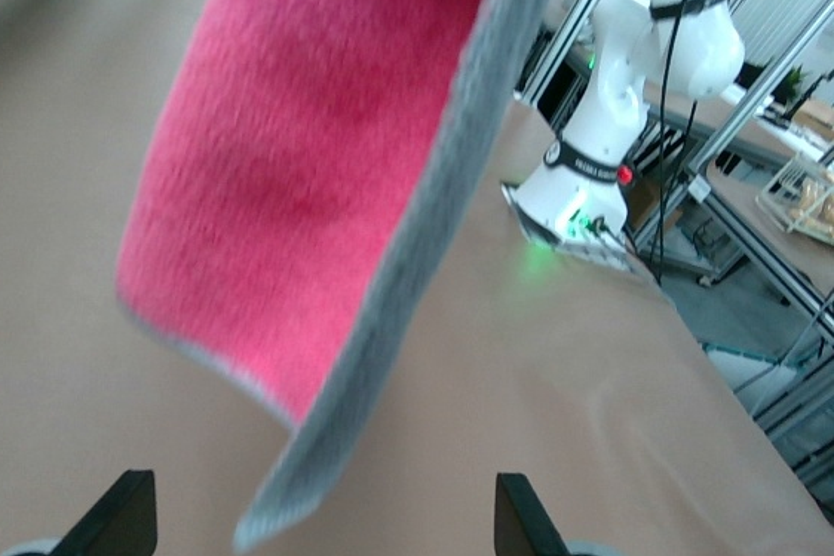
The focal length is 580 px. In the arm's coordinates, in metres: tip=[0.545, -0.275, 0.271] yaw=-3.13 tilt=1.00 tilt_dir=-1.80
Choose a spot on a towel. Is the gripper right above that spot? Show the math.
Towel: pixel (331, 120)
Going straight down, the gripper lands at: (309, 514)
Gap right in the picture ≈ -0.022 m, after correcting for the viewing angle (in raw pixels, the point is right of the landing spot)
Gap up in the picture ≈ 0.094 m
Picture right, in the arm's axes = (cos(yaw), sin(yaw)) = (cos(-3.13), sin(-3.13)) = (-1.000, -0.012)
Picture up, in the arm's axes = (-sin(yaw), cos(yaw)) = (0.012, -1.000)
Move = gap right · picture right + gap up · picture up = -0.022 · (-1.000, -0.012) + 0.094 · (0.012, -1.000) = (0.023, -0.094) m
New position = tip + move = (0.545, -0.275) + (0.023, -0.094) = (0.568, -0.369) m
Distance to move = √(0.023² + (-0.094)²) = 0.097 m
Lined up (within 0.02 m)? 0.097 ≥ 0.02, so no
